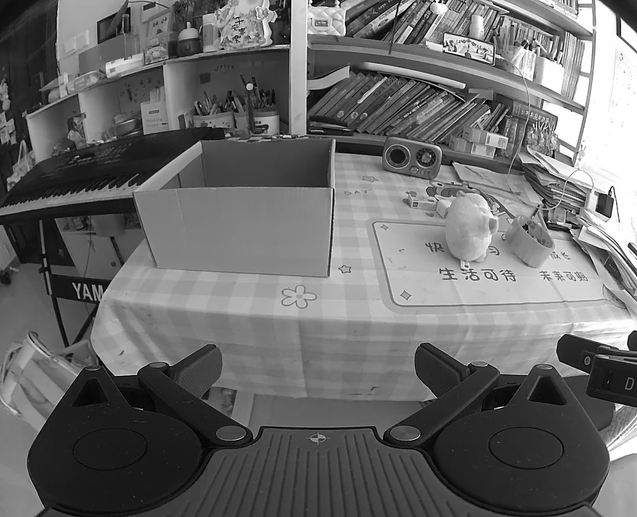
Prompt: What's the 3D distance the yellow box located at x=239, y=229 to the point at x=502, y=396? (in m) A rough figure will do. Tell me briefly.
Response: Somewhere around 0.30 m.

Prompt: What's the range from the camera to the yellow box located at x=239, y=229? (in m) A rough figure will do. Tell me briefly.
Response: Roughly 0.32 m from the viewpoint.

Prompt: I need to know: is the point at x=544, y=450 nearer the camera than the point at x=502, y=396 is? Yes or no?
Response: Yes.

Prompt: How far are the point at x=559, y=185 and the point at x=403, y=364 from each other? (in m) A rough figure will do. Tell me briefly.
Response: 0.69 m

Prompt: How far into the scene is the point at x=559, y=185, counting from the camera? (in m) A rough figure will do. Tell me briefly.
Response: The point at x=559, y=185 sits about 0.58 m away.

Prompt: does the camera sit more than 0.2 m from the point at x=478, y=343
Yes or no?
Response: Yes.

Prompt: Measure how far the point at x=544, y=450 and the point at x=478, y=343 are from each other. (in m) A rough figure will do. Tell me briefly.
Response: My estimate is 0.33 m.

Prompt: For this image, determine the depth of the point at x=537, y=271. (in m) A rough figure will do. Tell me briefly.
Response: It's about 0.39 m away.

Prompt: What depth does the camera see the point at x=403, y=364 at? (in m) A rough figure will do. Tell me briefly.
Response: Close to 0.36 m.

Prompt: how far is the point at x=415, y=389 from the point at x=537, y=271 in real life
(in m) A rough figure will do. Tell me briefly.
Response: Estimated: 0.28 m.

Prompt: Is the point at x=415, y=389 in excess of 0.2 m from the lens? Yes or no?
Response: Yes.

